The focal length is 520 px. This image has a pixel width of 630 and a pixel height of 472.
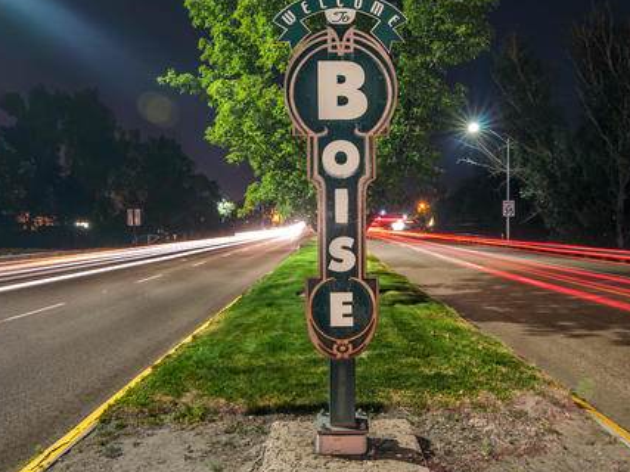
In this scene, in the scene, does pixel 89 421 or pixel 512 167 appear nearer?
pixel 89 421

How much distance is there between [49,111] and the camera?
2697 inches

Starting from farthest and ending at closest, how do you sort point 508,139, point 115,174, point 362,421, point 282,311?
point 115,174, point 508,139, point 282,311, point 362,421

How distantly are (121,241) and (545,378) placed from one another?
72.0 m

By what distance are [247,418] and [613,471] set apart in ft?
10.4

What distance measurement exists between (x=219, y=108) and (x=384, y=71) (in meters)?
7.67

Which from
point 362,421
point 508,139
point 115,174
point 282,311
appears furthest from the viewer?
point 115,174

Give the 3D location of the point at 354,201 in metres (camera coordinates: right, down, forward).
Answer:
(0.34, -0.29, 4.32)

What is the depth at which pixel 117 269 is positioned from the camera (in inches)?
1000

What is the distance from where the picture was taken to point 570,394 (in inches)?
221

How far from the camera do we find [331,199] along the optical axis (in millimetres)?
4327

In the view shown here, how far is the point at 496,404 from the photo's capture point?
5236 millimetres

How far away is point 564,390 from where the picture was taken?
225 inches

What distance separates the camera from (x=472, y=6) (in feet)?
35.8

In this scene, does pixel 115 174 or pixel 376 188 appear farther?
pixel 115 174

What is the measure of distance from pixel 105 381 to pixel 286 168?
21.2 feet

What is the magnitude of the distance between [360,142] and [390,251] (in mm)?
34033

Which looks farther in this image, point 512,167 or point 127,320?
point 512,167

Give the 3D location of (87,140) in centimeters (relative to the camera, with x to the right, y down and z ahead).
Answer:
(-3016, -1268, 7019)

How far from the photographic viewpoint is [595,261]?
2799 cm

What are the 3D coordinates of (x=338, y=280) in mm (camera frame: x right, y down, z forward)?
(203, 379, 4371)

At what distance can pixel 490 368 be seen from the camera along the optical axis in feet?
21.1

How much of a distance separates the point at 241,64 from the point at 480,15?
5.37 meters
